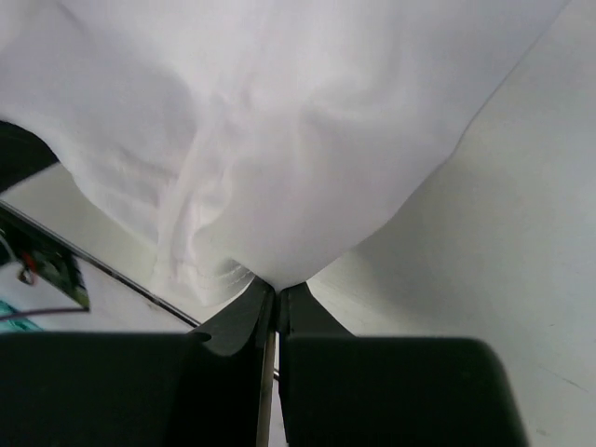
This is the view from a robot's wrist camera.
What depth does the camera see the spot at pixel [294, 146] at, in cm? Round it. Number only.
17
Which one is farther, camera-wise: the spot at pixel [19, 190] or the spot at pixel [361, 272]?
spot at pixel [19, 190]
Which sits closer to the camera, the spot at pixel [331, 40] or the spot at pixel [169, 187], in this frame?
spot at pixel [331, 40]
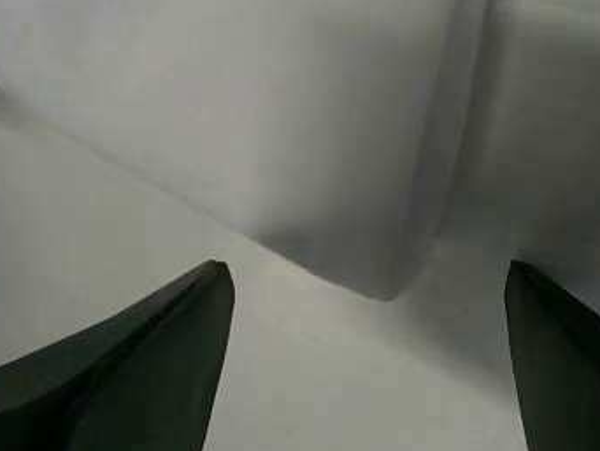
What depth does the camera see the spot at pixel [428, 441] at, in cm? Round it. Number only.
20
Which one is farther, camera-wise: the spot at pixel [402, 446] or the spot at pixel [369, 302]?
spot at pixel [402, 446]
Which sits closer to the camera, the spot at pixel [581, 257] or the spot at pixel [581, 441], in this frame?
spot at pixel [581, 441]
